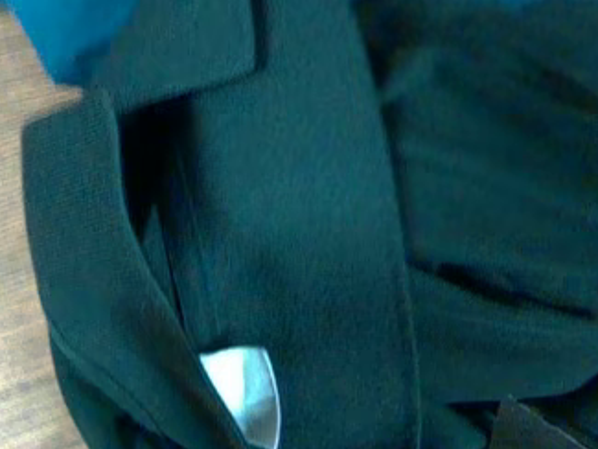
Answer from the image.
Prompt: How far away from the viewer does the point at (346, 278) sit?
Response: approx. 16.4 cm

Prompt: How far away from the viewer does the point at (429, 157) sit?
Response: approx. 18.1 cm

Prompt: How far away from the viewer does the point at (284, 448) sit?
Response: approx. 17.2 cm

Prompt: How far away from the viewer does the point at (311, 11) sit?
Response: approx. 15.8 cm

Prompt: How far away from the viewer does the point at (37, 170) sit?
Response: approx. 14.2 cm

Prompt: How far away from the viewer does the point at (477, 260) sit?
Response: approx. 18.9 cm

